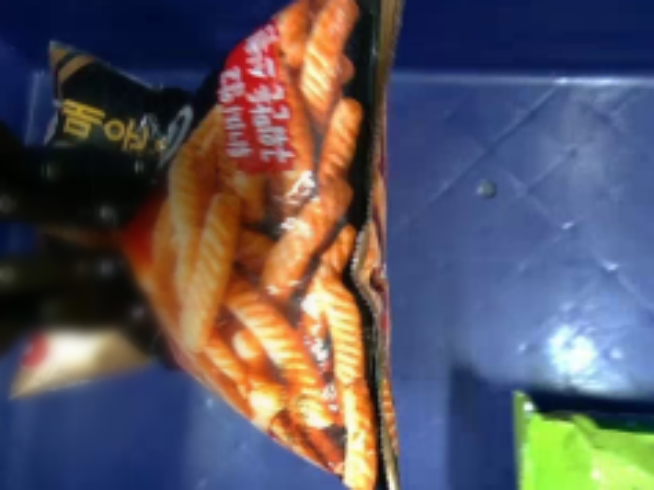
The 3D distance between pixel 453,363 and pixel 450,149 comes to 3.7 inches.
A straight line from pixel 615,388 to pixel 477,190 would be 4.0 inches long.
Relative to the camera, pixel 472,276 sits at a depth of 7.5 inches.
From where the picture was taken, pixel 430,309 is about 7.5 inches away.
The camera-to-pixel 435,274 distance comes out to 7.5 inches.
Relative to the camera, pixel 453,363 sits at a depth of 7.4 inches.
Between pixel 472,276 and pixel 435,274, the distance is 0.6 inches.
